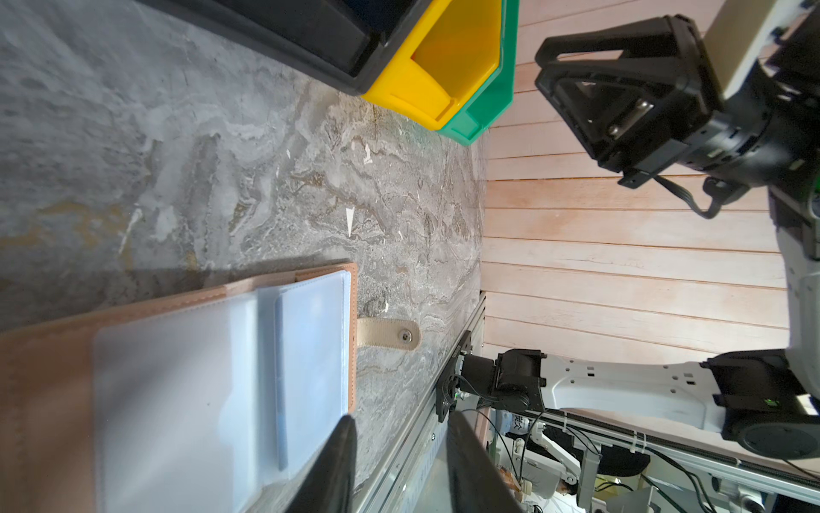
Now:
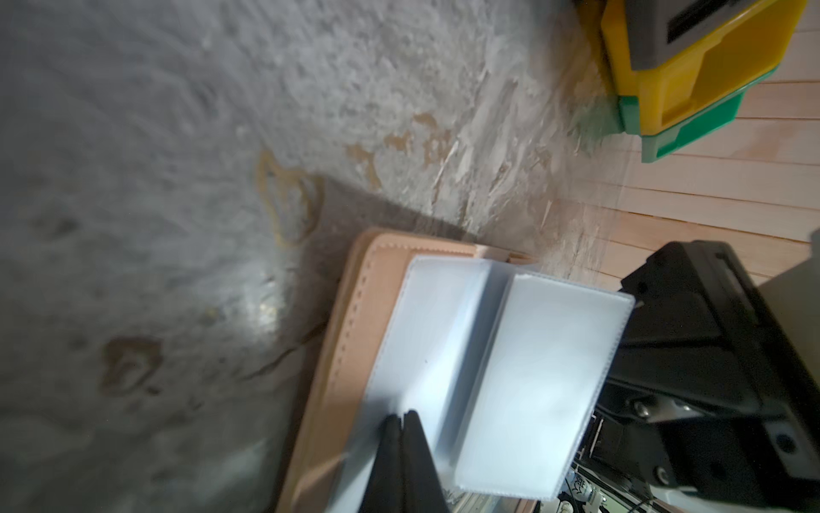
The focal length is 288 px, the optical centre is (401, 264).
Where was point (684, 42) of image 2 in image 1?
[370, 74]
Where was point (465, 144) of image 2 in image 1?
[155, 207]
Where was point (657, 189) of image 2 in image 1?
[510, 156]
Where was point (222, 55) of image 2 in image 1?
out of view
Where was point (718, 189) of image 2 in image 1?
[551, 147]
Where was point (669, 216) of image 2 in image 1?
[524, 176]
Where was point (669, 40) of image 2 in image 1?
[354, 75]
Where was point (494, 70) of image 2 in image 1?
[168, 136]
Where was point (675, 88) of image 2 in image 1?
[417, 97]
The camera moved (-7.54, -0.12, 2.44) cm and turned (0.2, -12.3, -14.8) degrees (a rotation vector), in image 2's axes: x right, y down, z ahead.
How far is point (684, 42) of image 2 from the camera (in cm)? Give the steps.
In image 1: (370, 74)
Lens distortion: small, but non-square pixels can throw off triangulation
Depth by eye ≈ 11.4 cm
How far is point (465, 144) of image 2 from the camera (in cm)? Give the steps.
In image 1: (155, 207)
Lens distortion: small
With the camera's turn undone = (155, 207) rotated by (-0.2, 12.3, 14.8) degrees = (265, 170)
Shift in x = 265 - 465 = -200 px
Pixels from centre = 265 - 401 = -136 px
Depth = (focal length · move right - pixels from centre · move ahead) / shift = (288 · (-7.54) - (-136) · 2.44) / (-200) = (-2171.52 - (-331.84)) / (-200) = -1839.68 / (-200) = 9.2 cm
